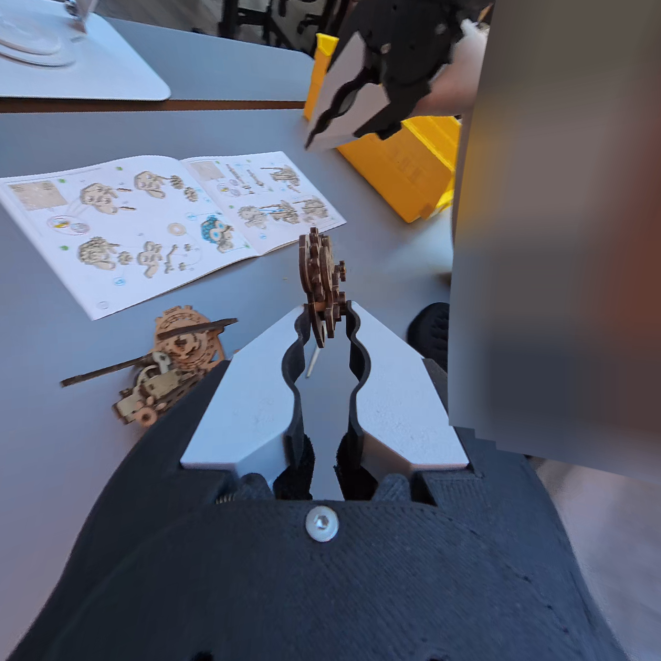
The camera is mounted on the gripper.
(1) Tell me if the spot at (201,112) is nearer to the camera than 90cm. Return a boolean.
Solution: true
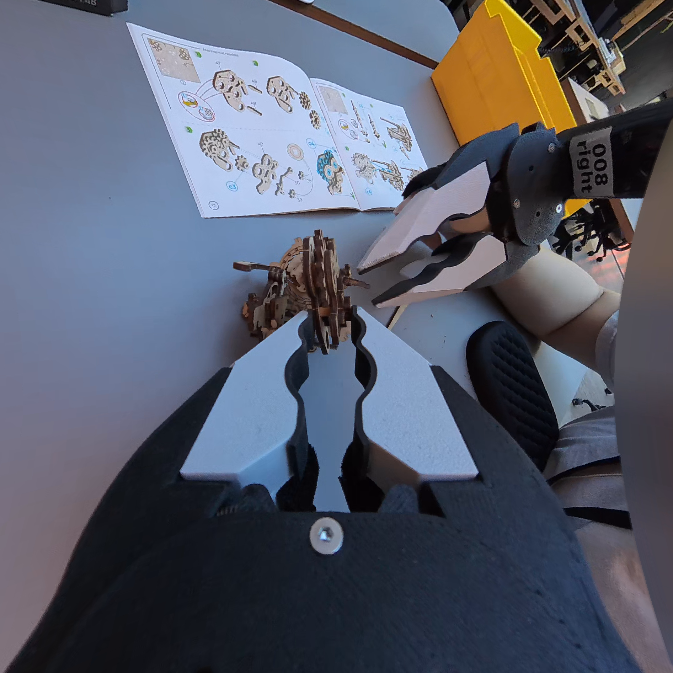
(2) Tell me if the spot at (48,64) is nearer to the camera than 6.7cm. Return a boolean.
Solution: false
